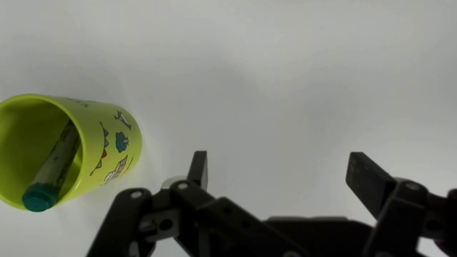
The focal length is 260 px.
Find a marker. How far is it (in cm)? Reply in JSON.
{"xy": [56, 164], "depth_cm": 20.1}
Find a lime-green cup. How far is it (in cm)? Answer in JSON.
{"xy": [110, 142], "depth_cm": 22.0}
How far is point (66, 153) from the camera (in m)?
0.213
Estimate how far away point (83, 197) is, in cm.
29.3
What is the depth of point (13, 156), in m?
0.218
